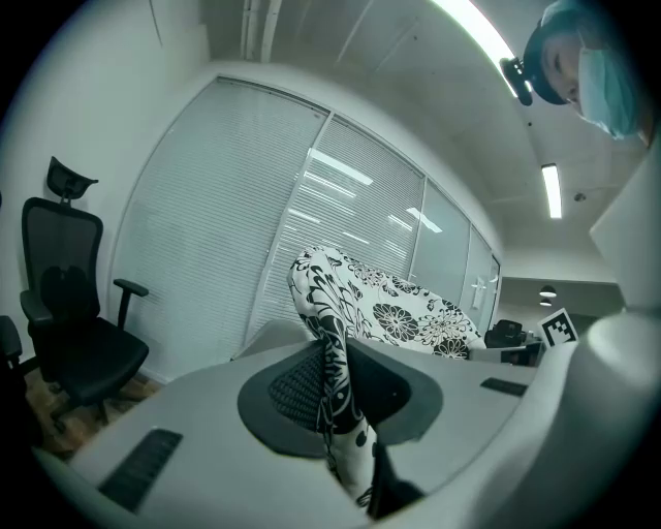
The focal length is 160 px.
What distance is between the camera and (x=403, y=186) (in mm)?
482

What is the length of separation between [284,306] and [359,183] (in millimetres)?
464

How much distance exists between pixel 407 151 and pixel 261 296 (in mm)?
657

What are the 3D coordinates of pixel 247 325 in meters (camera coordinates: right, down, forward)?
(-0.280, 0.207, 0.463)

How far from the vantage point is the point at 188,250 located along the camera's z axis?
39.1cm

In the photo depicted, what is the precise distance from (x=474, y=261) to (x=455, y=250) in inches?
8.06

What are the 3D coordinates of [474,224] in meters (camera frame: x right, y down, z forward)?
(0.689, -0.190, 0.584)

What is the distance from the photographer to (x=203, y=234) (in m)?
0.397

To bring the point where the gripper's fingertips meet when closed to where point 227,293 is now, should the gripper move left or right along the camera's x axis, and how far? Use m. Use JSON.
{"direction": "left", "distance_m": 0.334}

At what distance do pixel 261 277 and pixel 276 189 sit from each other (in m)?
0.270

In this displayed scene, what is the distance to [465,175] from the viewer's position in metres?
0.459

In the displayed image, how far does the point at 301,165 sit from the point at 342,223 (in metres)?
0.227

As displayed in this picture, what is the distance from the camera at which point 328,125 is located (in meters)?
0.367

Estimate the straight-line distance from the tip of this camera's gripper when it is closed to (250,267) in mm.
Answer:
418

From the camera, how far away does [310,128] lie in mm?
362

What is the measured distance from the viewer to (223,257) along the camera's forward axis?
1.376 ft

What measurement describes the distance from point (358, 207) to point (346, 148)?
19.1cm

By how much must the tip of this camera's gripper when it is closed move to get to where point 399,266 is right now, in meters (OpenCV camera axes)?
(0.275, -0.045, 0.512)

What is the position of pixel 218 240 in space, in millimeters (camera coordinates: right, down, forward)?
(-343, -72, 410)

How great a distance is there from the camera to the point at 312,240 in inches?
19.97

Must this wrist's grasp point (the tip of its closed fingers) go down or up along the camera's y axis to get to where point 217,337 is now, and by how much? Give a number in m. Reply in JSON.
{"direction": "down", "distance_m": 0.203}

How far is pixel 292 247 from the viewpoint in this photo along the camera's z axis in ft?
1.537
